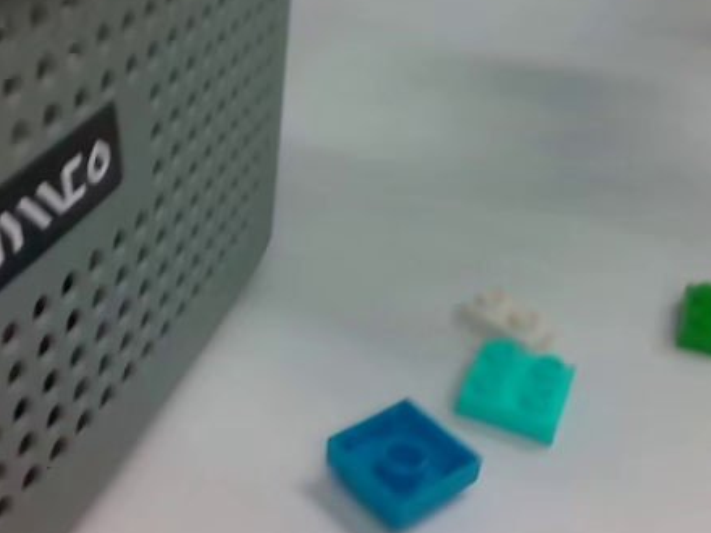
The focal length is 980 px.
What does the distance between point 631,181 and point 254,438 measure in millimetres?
250

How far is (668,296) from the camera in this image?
0.385 m

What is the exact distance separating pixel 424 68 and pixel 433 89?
29mm

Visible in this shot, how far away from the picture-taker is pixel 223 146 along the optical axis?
0.940ft

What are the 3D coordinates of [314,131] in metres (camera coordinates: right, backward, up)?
(-0.020, -0.481, 0.066)

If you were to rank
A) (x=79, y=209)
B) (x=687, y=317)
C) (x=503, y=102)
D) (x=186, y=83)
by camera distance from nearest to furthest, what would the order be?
1. (x=79, y=209)
2. (x=186, y=83)
3. (x=687, y=317)
4. (x=503, y=102)

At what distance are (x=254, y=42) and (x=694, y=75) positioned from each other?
382 mm

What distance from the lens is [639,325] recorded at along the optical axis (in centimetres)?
36.6

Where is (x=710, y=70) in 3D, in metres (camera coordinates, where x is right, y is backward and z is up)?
(0.215, -0.600, 0.119)

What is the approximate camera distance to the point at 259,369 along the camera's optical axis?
0.325m

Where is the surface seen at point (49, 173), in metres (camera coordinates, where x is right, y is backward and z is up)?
(-0.061, -0.197, 0.019)

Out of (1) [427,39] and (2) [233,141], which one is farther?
(1) [427,39]

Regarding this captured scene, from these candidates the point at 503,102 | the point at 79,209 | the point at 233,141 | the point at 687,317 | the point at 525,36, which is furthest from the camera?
the point at 525,36

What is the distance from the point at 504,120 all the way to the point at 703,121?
0.366ft

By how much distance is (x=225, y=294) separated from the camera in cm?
32.2

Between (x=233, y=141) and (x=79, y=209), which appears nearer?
(x=79, y=209)

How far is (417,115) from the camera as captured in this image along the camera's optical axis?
50.9 centimetres

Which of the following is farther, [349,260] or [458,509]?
[349,260]

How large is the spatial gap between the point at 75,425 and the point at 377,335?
134mm

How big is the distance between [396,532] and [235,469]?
0.050m

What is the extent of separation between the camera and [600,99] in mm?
548

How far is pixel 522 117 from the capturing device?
519 millimetres

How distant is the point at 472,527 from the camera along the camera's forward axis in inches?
10.88
